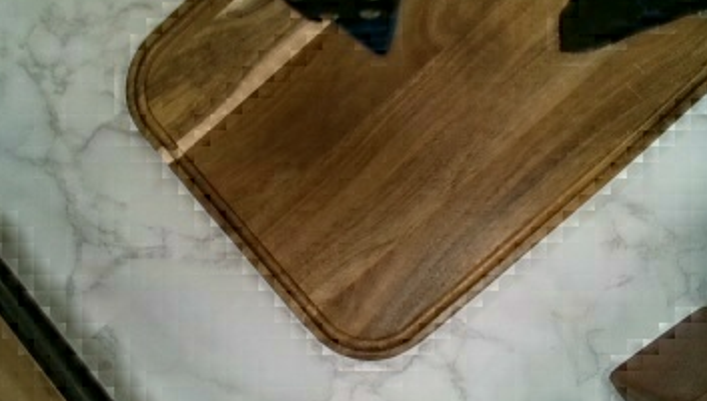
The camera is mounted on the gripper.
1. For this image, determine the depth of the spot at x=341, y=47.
46.5 cm, roughly.
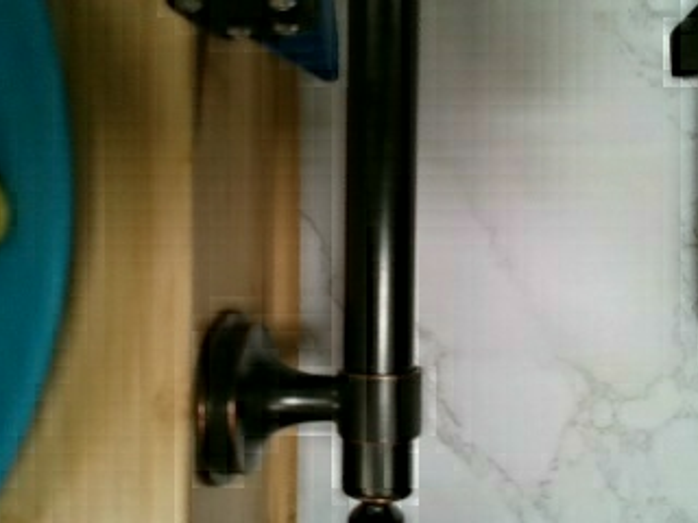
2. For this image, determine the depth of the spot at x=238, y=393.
18.5 cm, roughly.
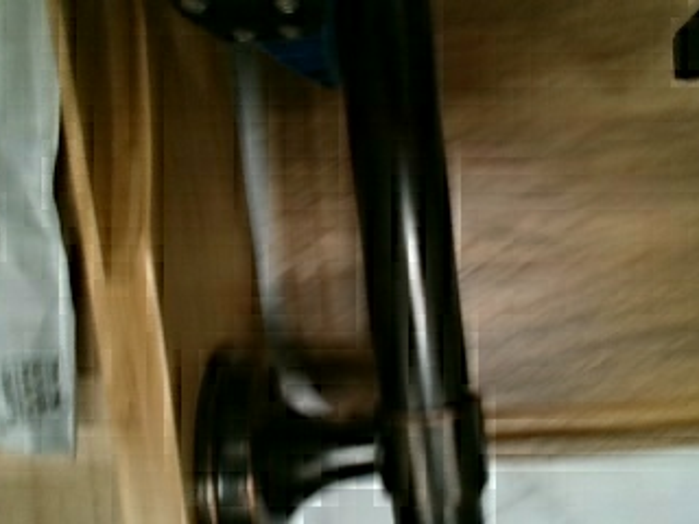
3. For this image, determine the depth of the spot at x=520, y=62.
21.1 cm, roughly.
